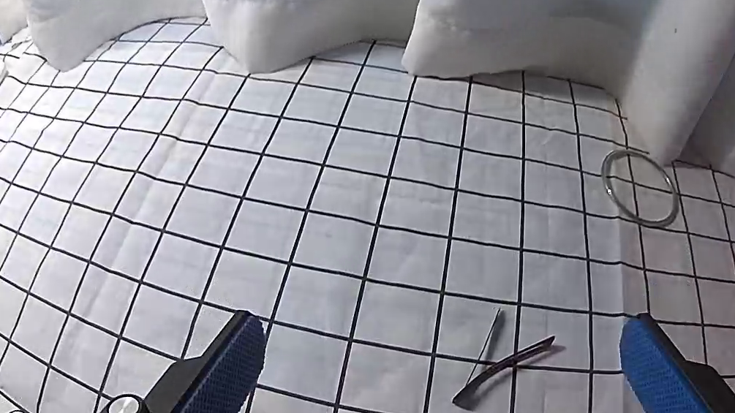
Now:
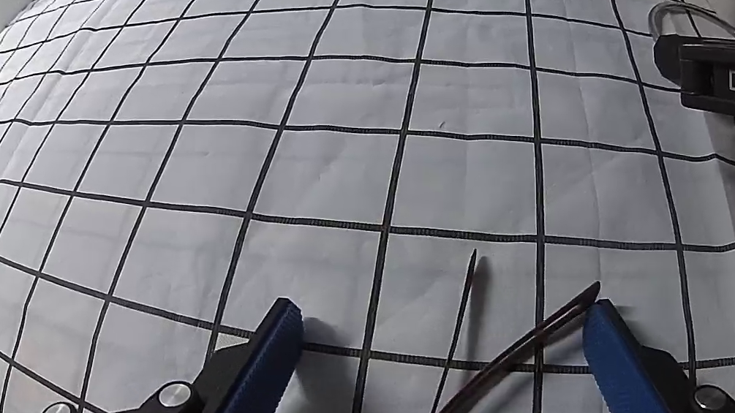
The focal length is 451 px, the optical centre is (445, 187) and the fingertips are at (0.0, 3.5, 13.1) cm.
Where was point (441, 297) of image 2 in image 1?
[472, 329]
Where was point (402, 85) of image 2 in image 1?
[447, 206]
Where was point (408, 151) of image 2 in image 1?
[452, 249]
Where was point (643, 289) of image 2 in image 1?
[569, 334]
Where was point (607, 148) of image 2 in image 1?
[558, 255]
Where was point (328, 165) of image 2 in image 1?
[409, 253]
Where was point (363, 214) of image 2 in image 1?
[431, 284]
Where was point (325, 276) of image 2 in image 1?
[409, 314]
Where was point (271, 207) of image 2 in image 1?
[379, 275]
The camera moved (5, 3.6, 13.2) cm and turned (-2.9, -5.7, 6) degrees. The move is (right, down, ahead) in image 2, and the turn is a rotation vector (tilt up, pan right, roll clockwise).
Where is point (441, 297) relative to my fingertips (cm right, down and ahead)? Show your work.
Same point in image 1: (472, 329)
Lens distortion: small
With the camera's turn undone = (472, 329) rotated by (2.9, 5.7, -6) degrees = (530, 300)
Shift in x = 530 - 441 = 89 px
Pixels from centre = 530 - 445 = 85 px
Depth = (focal length × move right - pixels from centre × move ahead) / shift = (451 × 5 - 85 × 13.2) / 89 = (2255 - 1122) / 89 = 1133 / 89 = 12.7 cm
Right of the camera = (x - centre x) × depth / focal length = (441 - 445) × 12.7 / 451 = -0.1 cm
Down from the camera = (y - centre y) × depth / focal length = (297 - 187) × 12.7 / 451 = 3.1 cm
From the fingertips = (right, down, depth) - fingertips = (-0.1, 3.1, 12.7) - (0.0, 3.5, 13.1) = (-0.1, -0.4, -0.4) cm
Between the fingers? yes
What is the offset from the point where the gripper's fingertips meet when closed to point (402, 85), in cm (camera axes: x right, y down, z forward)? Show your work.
Same point in image 1: (447, 206)
Lens distortion: small
With the camera's turn undone = (447, 206) rotated by (2.9, 5.7, -6) degrees = (493, 181)
Shift in y = 181 - 85 = 96 px
Pixels from centre = 181 - 187 = -6 px
Depth = (focal length × move down - pixels from centre × move ahead) / shift = (451 × 3.6 - (-6) × 13.2) / 96 = (1623.6 - (-79.2)) / 96 = 1702.8 / 96 = 17.7 cm
Right of the camera = (x - centre x) × depth / focal length = (402 - 445) × 17.7 / 451 = -1.7 cm
Down from the camera = (y - centre y) × depth / focal length = (85 - 187) × 17.7 / 451 = -4.0 cm
From the fingertips = (right, down, depth) - fingertips = (-1.7, -4.0, 17.7) - (0.0, 3.5, 13.1) = (-1.7, -7.5, 4.6) cm
Between the fingers? no
